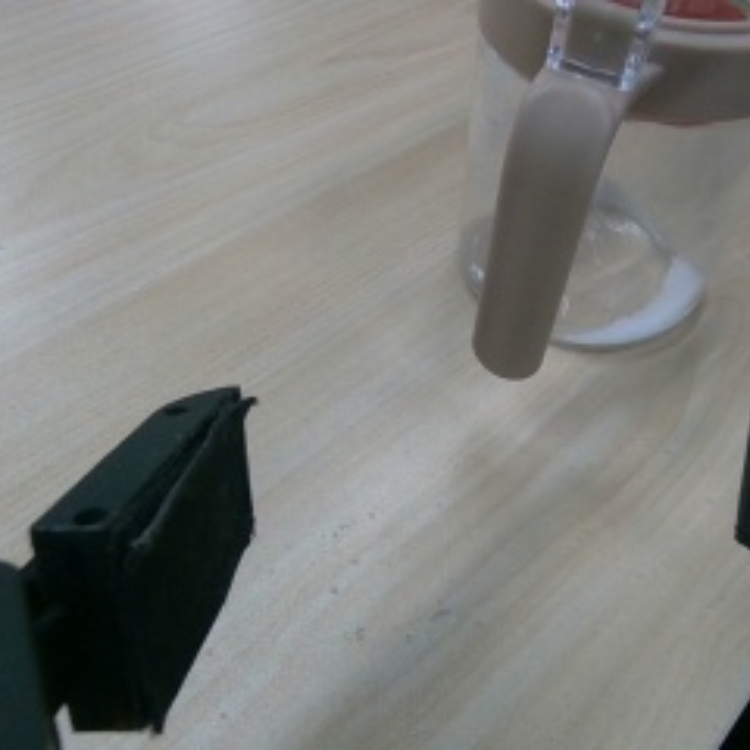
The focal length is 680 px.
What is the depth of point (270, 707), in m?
0.14
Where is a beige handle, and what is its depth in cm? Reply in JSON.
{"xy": [570, 117], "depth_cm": 11.9}
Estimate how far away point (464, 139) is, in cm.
26.6
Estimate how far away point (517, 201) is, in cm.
13.0
